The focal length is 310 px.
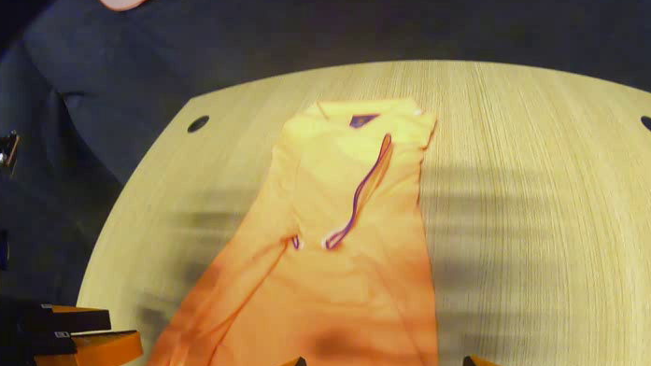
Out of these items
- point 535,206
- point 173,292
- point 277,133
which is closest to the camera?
point 535,206

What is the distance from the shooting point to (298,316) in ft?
0.793

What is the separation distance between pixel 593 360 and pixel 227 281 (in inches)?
14.32

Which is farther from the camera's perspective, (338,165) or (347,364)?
(338,165)

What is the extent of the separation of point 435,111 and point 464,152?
104mm

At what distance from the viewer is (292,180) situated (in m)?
0.368

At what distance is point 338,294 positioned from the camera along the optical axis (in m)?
0.245

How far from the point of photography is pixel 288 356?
0.219 metres

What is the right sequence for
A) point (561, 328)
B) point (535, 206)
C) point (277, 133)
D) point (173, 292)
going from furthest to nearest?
point (277, 133) > point (173, 292) > point (535, 206) > point (561, 328)

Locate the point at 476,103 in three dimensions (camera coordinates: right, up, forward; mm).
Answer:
(217, 147, 398)

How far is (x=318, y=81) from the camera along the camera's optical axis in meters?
0.551

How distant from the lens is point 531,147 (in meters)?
0.315

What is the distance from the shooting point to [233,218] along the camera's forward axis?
36.4 centimetres

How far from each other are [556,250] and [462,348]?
0.143 metres

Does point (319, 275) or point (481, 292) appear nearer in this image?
point (481, 292)

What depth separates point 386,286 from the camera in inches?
9.42

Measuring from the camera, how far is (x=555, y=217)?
0.792 feet

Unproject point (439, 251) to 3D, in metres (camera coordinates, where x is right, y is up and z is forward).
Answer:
(0.106, -0.071, 0.257)

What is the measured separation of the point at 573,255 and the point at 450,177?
164 mm

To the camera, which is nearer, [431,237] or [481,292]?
[481,292]

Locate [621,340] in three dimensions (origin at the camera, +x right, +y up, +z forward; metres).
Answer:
(0.261, -0.143, 0.129)

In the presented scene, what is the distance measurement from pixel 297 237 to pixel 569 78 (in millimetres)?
562

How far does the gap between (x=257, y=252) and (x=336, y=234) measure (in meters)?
0.087
